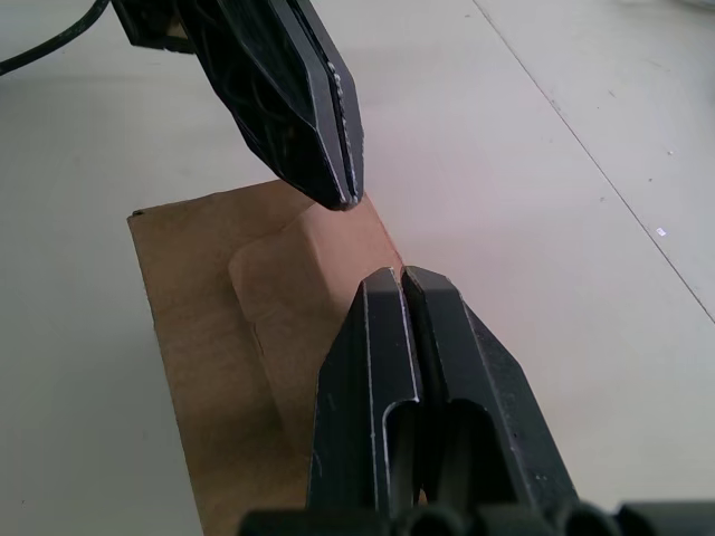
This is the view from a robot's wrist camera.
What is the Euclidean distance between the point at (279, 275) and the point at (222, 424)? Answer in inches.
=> Close to 1.4 inches.
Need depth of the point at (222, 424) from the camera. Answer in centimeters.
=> 9.3 centimeters or so.
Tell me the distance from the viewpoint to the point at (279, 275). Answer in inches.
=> Depth: 4.2 inches.
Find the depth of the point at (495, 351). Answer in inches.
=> Roughly 2.7 inches from the viewpoint.
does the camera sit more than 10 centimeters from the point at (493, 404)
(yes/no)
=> no
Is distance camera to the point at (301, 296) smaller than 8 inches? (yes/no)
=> yes
